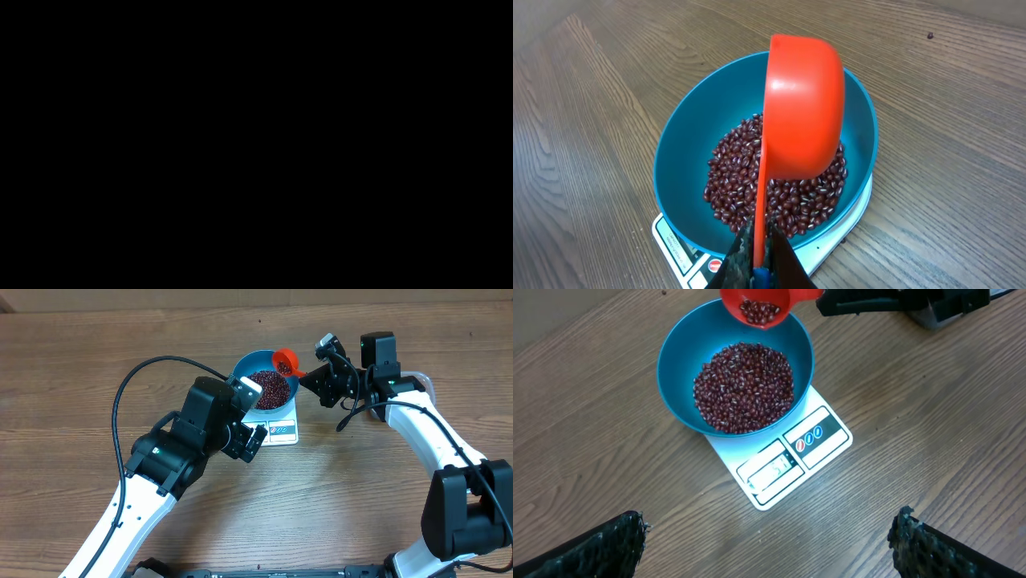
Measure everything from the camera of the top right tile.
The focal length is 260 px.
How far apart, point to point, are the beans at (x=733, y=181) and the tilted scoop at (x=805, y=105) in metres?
0.149 metres
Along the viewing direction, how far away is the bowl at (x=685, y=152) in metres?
0.235 metres
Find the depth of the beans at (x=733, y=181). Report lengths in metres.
0.227 metres
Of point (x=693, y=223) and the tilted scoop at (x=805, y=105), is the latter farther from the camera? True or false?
false
